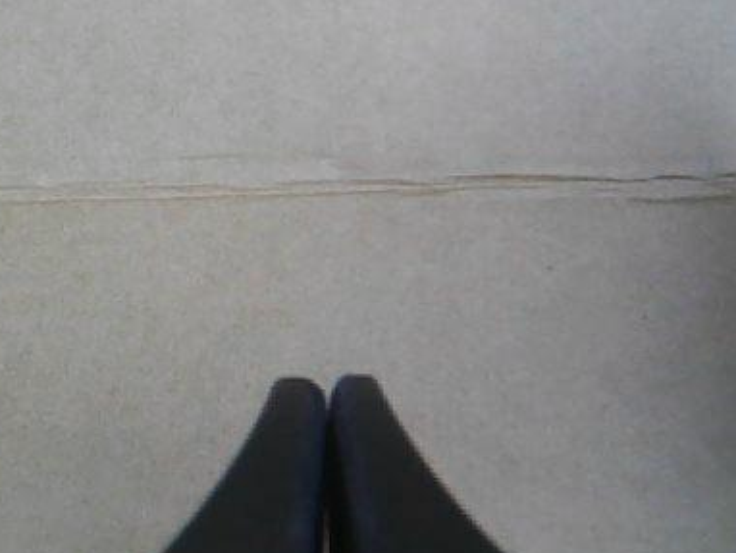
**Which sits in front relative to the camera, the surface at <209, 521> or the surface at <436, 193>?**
surface at <209, 521>

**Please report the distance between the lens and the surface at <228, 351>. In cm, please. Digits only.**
21.2

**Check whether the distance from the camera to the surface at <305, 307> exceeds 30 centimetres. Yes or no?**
no

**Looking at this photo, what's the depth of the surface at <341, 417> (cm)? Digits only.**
10.7

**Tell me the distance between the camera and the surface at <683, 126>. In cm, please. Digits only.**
19.8

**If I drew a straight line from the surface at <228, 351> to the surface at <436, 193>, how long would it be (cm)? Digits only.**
5.8

